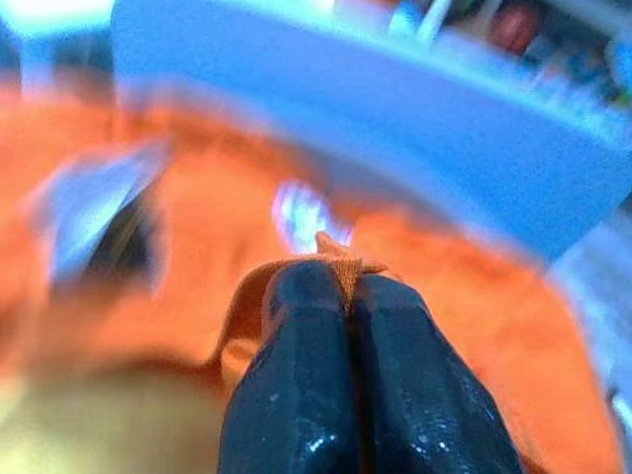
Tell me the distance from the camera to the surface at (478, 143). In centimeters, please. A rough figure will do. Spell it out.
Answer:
Thirty-five centimetres
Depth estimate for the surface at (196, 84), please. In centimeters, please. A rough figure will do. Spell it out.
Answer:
Thirty-four centimetres
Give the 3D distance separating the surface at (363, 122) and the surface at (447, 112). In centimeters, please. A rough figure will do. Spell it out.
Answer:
Six centimetres
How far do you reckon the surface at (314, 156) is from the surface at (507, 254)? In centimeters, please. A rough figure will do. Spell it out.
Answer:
Thirteen centimetres
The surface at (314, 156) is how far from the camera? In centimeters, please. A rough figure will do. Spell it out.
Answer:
Thirty-three centimetres
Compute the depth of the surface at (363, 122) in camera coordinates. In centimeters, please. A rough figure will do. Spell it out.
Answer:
Thirty-five centimetres
